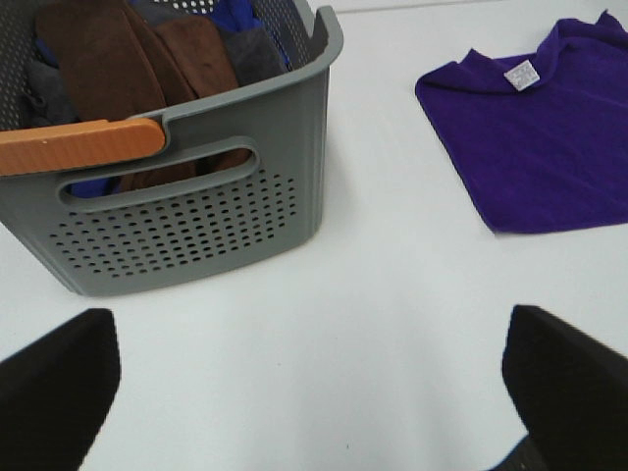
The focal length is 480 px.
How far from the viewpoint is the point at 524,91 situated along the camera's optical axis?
553mm

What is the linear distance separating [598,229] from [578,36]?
11.44 inches

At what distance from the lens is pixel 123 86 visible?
1.410 feet

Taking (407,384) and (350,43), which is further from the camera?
(350,43)

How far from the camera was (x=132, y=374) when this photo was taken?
0.371m

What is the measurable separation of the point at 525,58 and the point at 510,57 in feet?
0.058

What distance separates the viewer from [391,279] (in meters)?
0.413

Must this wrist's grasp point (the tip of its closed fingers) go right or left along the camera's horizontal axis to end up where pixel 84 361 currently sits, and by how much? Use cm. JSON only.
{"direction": "left", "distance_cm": 4.8}

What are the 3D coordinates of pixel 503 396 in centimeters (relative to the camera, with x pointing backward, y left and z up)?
(-35.1, -13.8, -13.1)

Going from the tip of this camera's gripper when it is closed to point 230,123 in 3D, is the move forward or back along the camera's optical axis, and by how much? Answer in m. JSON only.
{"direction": "forward", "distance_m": 0.163}

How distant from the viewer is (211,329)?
391 mm

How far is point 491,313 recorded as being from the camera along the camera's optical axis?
391mm

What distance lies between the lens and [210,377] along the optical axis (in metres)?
0.367

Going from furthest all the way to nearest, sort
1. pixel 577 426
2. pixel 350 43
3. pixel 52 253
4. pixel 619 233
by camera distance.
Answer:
pixel 350 43 → pixel 619 233 → pixel 52 253 → pixel 577 426

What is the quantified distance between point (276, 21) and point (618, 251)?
1.248ft

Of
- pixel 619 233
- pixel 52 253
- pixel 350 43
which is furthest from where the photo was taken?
pixel 350 43

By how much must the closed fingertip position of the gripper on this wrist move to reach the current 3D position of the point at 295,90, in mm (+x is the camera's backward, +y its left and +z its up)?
(-165, 10, 104)

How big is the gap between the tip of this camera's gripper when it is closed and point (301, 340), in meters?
0.271

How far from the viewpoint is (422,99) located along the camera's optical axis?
0.553m

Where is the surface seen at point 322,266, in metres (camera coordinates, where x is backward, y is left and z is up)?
(-0.423, -0.009, -0.046)

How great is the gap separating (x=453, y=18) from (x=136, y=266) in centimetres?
53.7

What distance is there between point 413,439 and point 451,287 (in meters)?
0.127

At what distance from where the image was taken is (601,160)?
487 millimetres

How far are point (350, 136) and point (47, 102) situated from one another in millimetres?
298

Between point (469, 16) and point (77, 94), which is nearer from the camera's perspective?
point (77, 94)

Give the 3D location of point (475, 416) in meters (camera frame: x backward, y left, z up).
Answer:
(-0.343, -0.115, -0.142)

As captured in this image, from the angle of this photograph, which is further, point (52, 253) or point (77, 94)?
point (77, 94)
